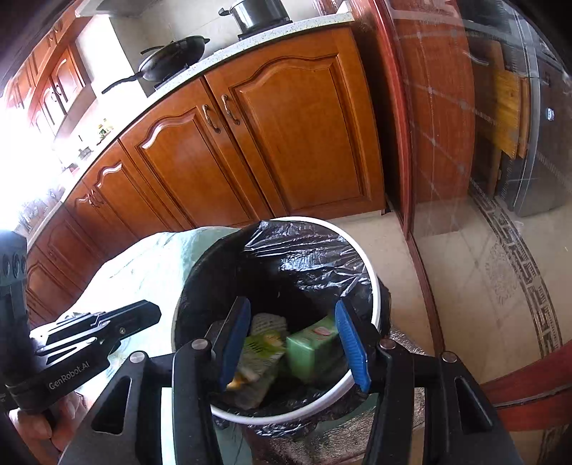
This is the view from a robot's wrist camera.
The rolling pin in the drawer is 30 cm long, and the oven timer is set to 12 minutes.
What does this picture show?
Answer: A gripper is held over an open bin with some rubbish in it, in a kitchen with wooden cabinets.
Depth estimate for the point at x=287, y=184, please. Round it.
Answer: approx. 79 cm
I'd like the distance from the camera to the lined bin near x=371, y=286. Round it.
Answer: approx. 16 cm
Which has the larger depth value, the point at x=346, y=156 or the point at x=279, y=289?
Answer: the point at x=346, y=156
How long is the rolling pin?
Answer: 30 cm
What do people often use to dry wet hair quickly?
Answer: A hair dryer
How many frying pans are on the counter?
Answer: There is one frying pan.
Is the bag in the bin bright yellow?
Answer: No, the bag in the bin is black.
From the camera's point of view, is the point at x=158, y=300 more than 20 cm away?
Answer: yes
